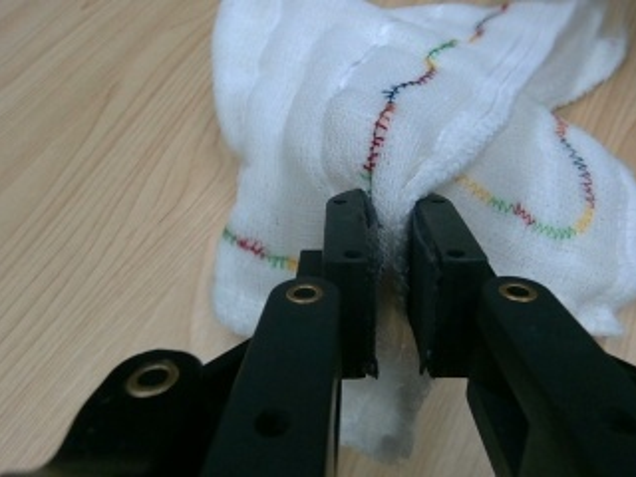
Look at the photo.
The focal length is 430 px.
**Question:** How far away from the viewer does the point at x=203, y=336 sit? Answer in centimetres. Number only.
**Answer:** 15.2

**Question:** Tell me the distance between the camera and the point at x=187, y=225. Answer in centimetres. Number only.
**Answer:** 17.6

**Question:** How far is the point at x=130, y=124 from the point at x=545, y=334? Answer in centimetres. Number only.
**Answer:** 20.2

